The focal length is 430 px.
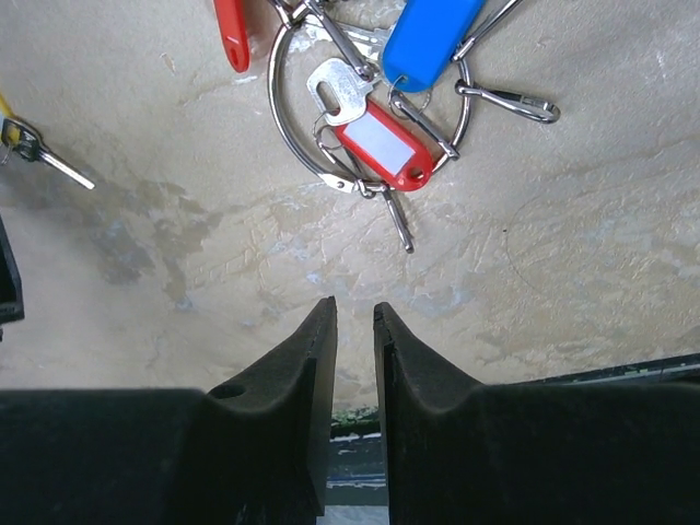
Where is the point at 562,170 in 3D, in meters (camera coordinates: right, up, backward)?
(0.084, 0.040, -0.174)

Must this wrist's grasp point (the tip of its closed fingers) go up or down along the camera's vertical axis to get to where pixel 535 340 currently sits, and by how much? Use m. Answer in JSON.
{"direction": "down", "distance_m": 0.025}

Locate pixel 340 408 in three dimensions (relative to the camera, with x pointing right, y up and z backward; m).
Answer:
(-0.013, -0.111, -0.340)

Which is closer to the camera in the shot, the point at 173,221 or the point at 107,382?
the point at 173,221

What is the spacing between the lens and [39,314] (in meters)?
0.37

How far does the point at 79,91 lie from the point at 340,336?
0.644 feet

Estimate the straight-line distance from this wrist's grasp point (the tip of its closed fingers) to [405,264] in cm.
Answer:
8.4

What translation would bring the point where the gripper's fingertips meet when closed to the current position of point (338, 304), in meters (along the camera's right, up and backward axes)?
(-0.010, -0.006, -0.112)

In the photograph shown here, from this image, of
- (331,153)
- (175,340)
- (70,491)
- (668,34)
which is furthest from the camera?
(175,340)

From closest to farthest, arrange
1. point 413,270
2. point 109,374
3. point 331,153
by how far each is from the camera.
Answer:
point 331,153 < point 413,270 < point 109,374

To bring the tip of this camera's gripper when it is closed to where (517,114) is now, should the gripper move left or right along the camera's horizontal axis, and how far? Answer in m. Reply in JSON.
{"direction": "right", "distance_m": 0.059}

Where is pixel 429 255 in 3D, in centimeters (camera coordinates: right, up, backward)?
(3.7, 0.7, -22.0)

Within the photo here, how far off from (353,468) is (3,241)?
1.041 ft

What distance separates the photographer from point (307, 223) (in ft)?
0.74

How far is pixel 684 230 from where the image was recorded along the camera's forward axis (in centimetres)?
17.7

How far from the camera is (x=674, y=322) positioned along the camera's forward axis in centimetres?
20.7

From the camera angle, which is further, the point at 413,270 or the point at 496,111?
the point at 413,270

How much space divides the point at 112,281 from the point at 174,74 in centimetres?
18.0

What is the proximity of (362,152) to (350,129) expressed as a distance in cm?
1.1

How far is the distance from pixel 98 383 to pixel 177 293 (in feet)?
0.72

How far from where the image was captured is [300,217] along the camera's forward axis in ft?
0.74

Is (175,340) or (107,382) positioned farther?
(107,382)

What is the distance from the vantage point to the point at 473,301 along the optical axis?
23.2 centimetres

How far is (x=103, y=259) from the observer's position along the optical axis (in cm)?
29.5

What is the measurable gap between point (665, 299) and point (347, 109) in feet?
0.56

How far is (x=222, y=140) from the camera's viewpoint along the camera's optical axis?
0.21 meters

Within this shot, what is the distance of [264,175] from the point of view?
0.21m
